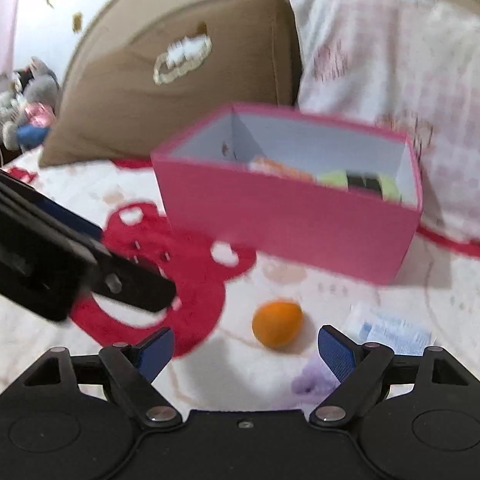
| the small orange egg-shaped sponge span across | 45mm |
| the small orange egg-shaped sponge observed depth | 236mm |
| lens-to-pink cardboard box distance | 285mm |
